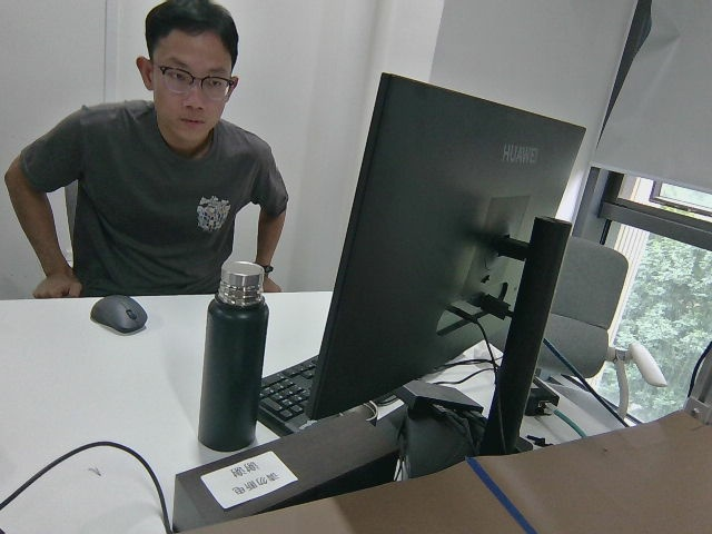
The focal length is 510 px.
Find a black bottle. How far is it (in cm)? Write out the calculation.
Location: (236, 328)
Edge pixels: (205, 354), (262, 358)
Size in the image = sqrt((262 - 205)^2 + (358 - 354)^2) = 57 px
Actual size: about 6.5 cm
Depth = focal length * actual size / size in the image = 510 * 6.5 / 57 = 58.2 cm
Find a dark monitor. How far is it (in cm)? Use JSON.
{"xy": [461, 169], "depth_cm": 50.1}
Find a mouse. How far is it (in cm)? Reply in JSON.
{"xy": [117, 312], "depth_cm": 87.2}
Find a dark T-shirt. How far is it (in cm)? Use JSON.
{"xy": [154, 219], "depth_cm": 107.3}
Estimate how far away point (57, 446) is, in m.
0.588
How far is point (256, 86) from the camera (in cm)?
217.1
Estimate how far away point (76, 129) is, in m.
0.970
